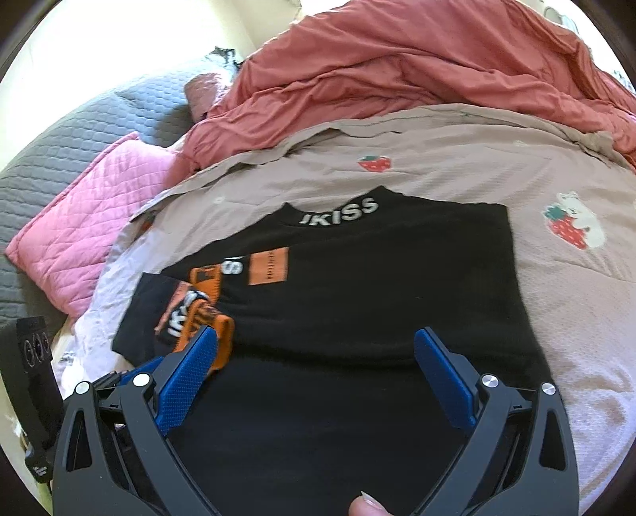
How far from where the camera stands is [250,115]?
505mm

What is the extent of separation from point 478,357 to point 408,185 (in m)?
0.228

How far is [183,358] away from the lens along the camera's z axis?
83mm

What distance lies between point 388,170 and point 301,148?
237 millimetres

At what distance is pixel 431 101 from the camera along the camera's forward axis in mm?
422

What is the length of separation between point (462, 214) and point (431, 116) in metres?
0.285

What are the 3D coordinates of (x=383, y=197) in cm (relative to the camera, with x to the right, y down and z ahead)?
(8.1, -7.6, 27.7)

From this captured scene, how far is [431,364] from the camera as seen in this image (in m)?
0.091

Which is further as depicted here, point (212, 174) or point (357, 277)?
point (212, 174)

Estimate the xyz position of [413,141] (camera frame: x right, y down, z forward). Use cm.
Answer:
(16.7, -20.6, 35.8)

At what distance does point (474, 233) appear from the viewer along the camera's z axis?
0.652 feet

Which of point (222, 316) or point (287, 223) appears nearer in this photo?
point (222, 316)

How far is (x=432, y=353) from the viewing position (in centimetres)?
9.1

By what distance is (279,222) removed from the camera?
1.027 ft

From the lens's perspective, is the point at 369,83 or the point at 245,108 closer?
the point at 369,83

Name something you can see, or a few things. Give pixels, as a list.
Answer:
- bed (588, 341)

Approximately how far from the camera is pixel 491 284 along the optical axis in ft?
0.530
